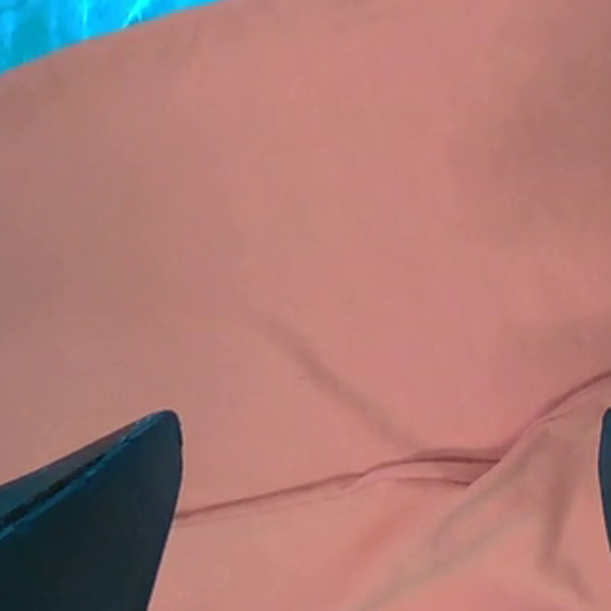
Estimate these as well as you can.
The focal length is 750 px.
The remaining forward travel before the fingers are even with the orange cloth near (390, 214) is 13.0 centimetres.
